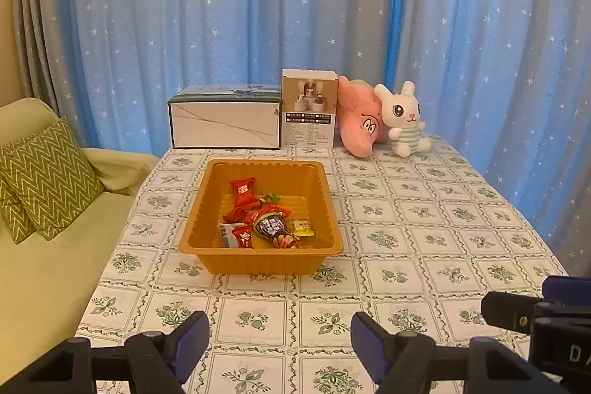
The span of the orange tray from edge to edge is 0.212 m.
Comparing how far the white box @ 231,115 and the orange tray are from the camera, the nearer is the orange tray.
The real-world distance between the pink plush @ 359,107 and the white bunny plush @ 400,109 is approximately 0.104 m.
